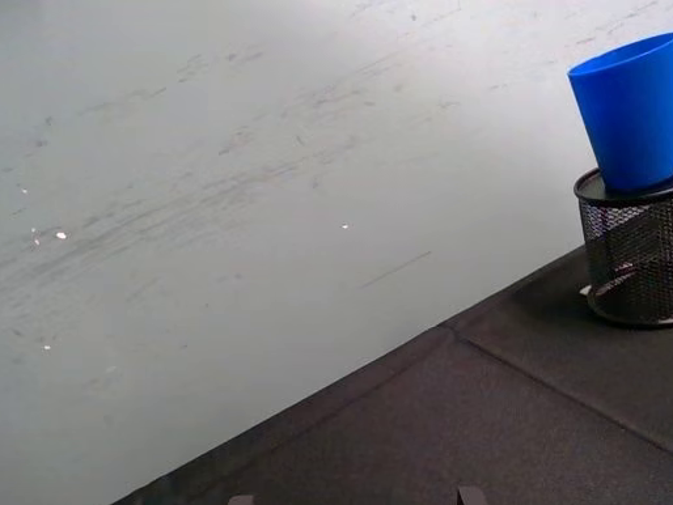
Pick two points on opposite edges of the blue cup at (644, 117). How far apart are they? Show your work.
Real size ~ 9.3 cm
Opposite edges: (621, 48), (665, 178)
Size in pixels = sqrt((665 - 621)**2 + (178 - 48)**2) = 137 px
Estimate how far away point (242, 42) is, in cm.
59.5
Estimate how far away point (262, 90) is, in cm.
61.8
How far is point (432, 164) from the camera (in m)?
0.712
